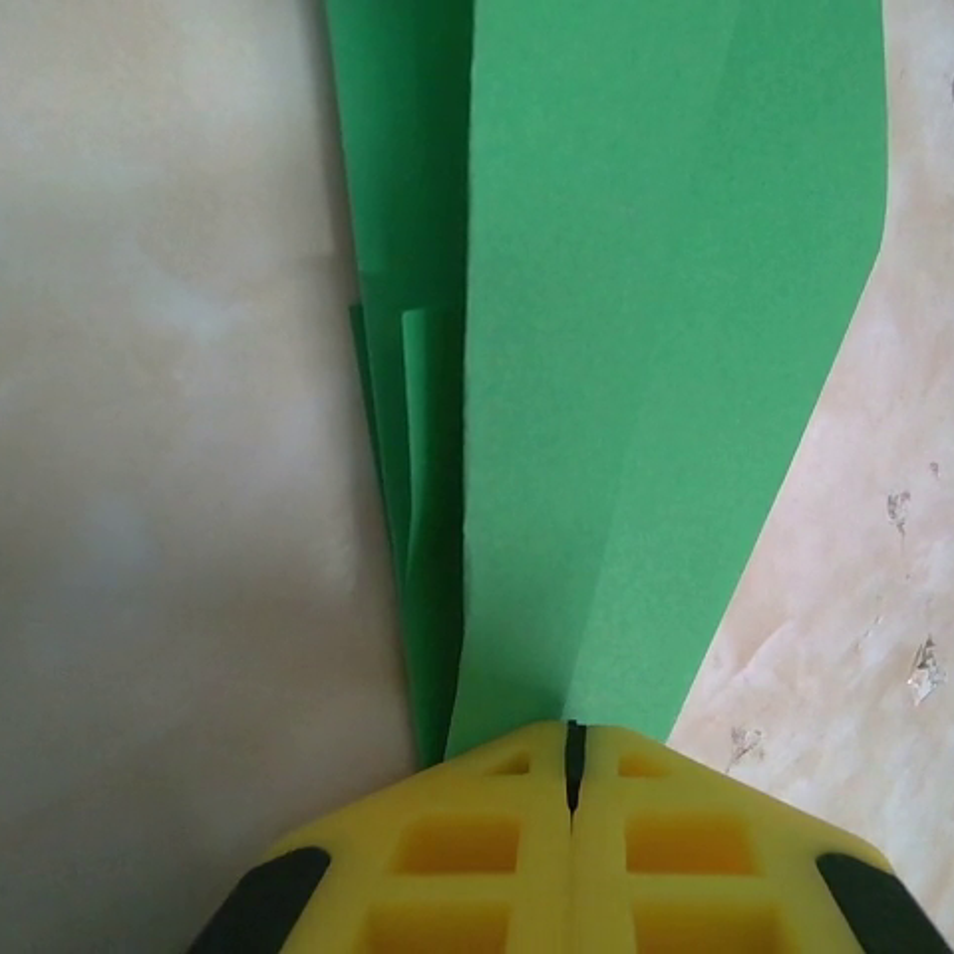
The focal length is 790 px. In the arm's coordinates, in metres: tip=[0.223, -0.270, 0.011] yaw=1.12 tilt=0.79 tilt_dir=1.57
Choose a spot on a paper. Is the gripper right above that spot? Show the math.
Paper: pixel (658, 358)
Going straight down, the gripper lands at: (554, 759)
Offset right in the image ≈ 0.013 m
Offset up in the image ≈ 0.049 m
Image right, in the arm's axes = (cos(yaw), sin(yaw)) = (cos(1.12), sin(1.12)) = (0.436, 0.900)
Image up, in the arm's axes = (-sin(yaw), cos(yaw)) = (-0.900, 0.436)
Move = offset right × image right + offset up × image up = 0.013 × (0.436, 0.900) + 0.049 × (-0.900, 0.436) = (-0.038, 0.033) m
New position = tip + move = (0.223, -0.270) + (-0.038, 0.033) = (0.185, -0.237) m
Length of the move = √((-0.038)² + 0.033²) = 0.050 m
Lined up (within 0.02 m)? 0.050 ≥ 0.02, so no
